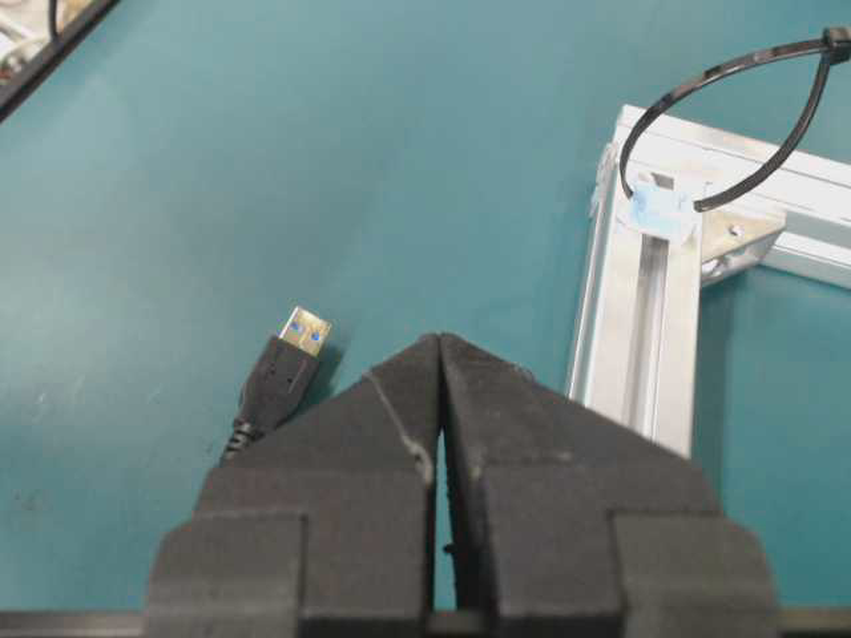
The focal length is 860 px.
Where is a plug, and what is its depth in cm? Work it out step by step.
Location: (286, 374)
Opposite edges: (249, 375), (300, 403)
Size in pixels = sqrt((300 - 249)^2 + (403 - 375)^2) = 58 px
Actual size: about 1.6 cm
Distance = focal length * actual size / size in pixels = 860 * 1.6 / 58 = 23.7 cm
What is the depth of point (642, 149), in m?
0.285
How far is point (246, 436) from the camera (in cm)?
22.9
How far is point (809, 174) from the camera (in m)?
0.281
